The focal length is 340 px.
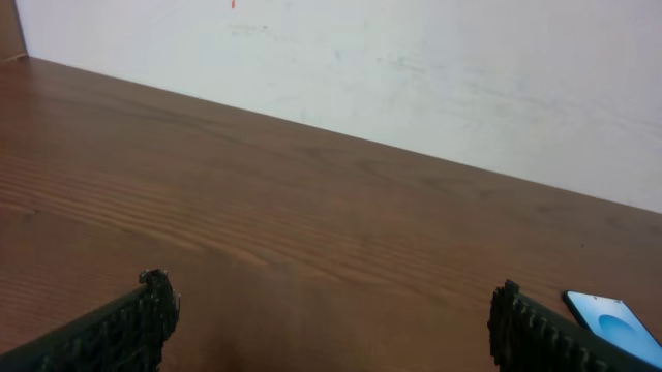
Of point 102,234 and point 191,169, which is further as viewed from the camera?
point 191,169

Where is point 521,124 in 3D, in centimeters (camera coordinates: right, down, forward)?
(33.0, -10.9, 58.6)

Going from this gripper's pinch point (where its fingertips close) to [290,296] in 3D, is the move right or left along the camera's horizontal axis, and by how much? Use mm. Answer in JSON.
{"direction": "left", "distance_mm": 37}

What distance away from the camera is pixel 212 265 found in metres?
0.299

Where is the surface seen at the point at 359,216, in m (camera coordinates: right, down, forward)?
(0.032, 0.037, 0.416)

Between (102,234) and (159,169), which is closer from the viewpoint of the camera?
(102,234)

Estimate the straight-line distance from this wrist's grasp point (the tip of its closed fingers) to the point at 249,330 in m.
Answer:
0.189

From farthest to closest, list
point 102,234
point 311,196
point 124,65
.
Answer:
1. point 124,65
2. point 311,196
3. point 102,234

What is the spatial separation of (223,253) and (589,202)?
0.665m

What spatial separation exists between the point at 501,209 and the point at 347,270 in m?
0.314

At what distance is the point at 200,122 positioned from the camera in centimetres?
51.9

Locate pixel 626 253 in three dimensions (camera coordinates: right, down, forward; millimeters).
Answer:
(439, 101, 499)

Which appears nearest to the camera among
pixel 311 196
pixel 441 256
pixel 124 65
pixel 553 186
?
pixel 441 256

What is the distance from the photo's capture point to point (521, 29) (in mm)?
512

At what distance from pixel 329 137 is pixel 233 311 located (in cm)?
37.5

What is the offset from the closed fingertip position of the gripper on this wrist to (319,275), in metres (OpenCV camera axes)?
(-0.013, 0.051, 0.225)

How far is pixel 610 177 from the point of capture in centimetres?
62.7

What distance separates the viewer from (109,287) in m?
0.256

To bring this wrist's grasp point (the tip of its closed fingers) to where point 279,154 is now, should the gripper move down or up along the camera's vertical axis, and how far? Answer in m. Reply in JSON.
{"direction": "up", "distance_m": 0.081}

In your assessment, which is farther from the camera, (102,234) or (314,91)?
(314,91)

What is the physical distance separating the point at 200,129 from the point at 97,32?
0.261 m

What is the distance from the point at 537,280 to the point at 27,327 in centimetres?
47.5

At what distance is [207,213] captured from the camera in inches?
13.90

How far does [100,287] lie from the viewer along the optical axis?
0.255 m

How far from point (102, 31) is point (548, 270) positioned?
75.5 cm

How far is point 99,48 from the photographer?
56.3 centimetres

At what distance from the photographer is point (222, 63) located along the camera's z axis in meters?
0.564
